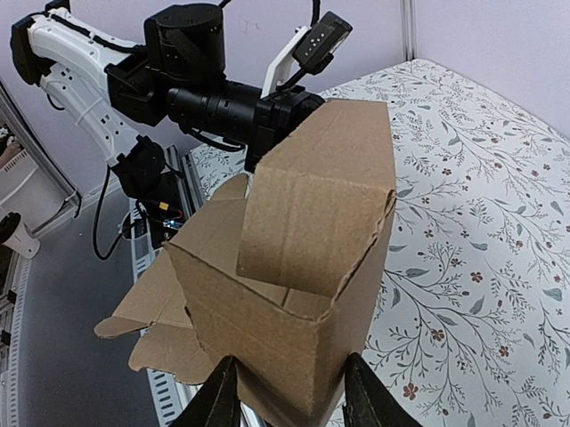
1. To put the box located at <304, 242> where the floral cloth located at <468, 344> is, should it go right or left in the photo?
right
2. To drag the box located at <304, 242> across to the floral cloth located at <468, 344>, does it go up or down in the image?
down
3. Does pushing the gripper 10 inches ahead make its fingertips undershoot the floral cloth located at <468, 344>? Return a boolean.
false
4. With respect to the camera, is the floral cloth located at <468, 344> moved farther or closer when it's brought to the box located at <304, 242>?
closer
